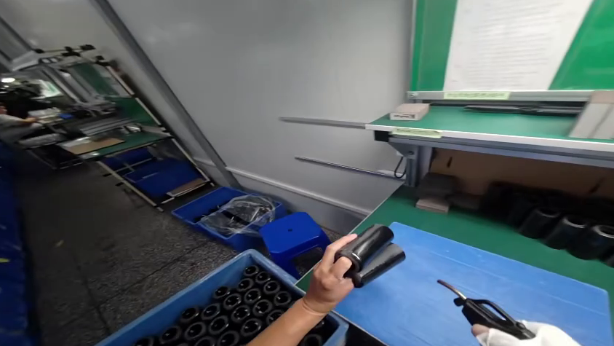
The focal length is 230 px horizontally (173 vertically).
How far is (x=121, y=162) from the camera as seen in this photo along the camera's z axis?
313.0 centimetres

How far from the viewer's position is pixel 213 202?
95.13 inches

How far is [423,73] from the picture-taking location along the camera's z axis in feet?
1.863

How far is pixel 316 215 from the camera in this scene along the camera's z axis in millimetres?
1582

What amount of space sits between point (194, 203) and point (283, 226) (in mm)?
1513

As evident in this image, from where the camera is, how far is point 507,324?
0.534 ft

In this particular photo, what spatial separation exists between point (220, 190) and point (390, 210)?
215.0 cm

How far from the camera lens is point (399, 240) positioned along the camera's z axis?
59.4 cm

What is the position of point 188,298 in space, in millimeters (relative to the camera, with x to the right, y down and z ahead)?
(-315, 449, 624)

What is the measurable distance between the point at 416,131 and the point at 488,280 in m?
0.476

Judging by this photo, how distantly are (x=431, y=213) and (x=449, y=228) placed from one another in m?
0.086

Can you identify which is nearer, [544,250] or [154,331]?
[544,250]

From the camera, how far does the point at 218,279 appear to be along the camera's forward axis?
2.207 feet

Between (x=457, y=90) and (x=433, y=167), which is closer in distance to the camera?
(x=457, y=90)

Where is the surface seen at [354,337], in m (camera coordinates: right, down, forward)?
(0.162, 0.771, 0.705)

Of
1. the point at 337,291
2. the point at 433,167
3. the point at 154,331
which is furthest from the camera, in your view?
the point at 433,167

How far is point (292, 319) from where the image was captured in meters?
0.323

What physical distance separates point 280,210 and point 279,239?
2.253ft

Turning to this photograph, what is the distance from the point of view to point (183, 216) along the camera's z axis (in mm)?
2194

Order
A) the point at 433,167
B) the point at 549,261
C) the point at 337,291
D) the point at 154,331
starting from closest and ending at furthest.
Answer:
the point at 337,291 → the point at 549,261 → the point at 154,331 → the point at 433,167

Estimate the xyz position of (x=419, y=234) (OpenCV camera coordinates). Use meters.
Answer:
(0.330, 0.238, 0.597)

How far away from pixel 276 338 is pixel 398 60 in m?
0.880
